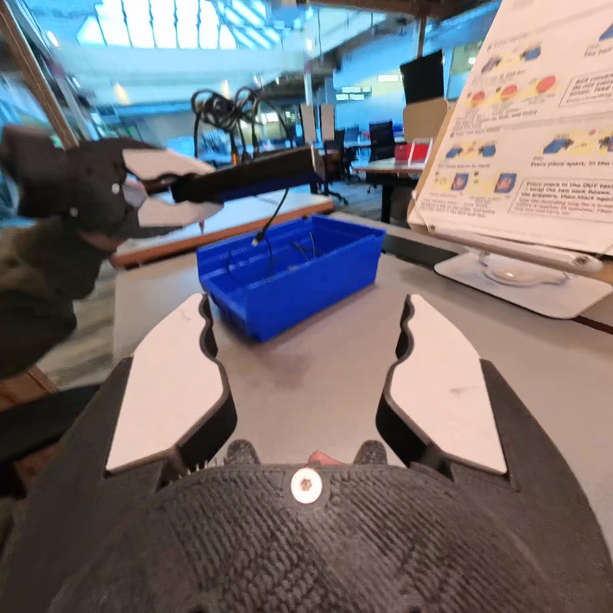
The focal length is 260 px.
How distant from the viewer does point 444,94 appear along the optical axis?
155.7 centimetres

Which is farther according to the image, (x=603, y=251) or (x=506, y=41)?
(x=506, y=41)

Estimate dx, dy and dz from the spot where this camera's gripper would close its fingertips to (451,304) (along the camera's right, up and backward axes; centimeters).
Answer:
(23.9, -0.5, -28.1)

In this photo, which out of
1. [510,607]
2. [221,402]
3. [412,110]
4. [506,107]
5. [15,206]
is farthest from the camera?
[412,110]

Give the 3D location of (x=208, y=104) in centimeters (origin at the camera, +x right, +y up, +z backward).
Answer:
(-9.9, 20.4, -25.9)

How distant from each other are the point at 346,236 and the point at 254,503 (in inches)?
20.79

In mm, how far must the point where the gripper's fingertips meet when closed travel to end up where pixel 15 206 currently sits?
242

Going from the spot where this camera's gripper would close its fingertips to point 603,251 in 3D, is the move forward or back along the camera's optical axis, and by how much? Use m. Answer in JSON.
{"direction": "forward", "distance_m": 0.141}

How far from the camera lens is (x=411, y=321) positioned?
0.334ft

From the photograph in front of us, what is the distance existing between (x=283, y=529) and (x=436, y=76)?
2160 millimetres

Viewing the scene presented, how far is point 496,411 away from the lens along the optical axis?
6.8 centimetres

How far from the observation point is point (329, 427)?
269 mm

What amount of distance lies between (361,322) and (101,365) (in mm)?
1711

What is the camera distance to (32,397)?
70.3 centimetres

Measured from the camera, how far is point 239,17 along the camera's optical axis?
4.75 m

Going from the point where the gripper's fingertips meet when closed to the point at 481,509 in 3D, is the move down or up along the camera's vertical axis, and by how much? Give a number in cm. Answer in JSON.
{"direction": "down", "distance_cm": 4.6}

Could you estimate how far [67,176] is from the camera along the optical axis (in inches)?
7.13

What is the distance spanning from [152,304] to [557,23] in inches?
30.41

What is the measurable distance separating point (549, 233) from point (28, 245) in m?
0.60

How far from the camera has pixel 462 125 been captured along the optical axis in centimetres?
41.7

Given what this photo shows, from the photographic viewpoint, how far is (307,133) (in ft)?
8.85

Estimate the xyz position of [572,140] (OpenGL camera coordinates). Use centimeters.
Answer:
(32.7, 20.4, -31.6)

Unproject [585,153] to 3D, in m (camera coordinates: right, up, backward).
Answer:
(0.333, 0.183, -0.307)

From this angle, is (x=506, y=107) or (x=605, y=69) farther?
(x=506, y=107)

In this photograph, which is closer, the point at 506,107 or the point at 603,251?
the point at 603,251

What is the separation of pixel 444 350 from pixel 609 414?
309 millimetres

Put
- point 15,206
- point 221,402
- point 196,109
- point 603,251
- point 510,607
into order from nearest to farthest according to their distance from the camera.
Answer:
point 510,607
point 221,402
point 15,206
point 196,109
point 603,251
